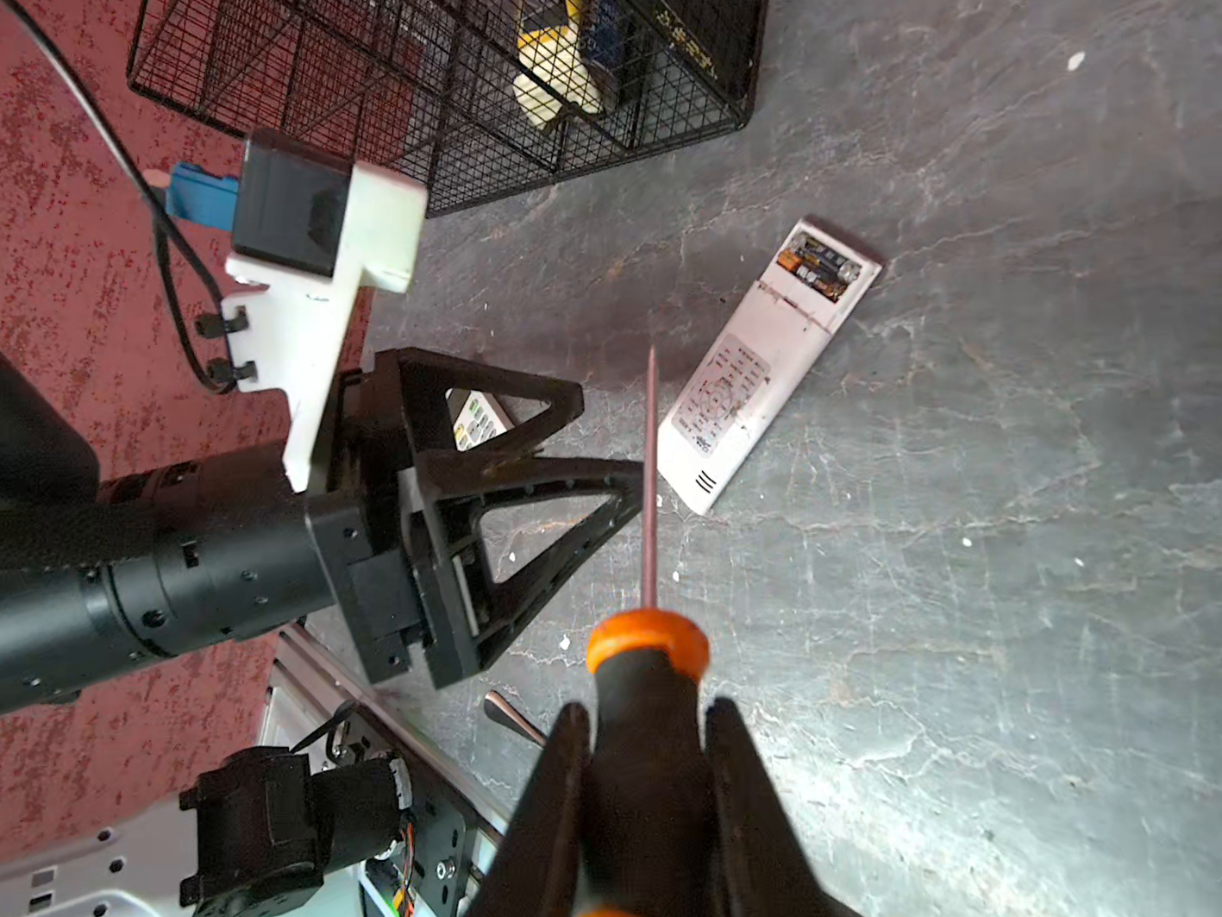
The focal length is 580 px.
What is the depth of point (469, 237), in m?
0.563
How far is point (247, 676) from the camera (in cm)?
66.6
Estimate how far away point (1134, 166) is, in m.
0.234
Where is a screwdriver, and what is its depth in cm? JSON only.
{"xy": [650, 814], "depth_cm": 7.2}
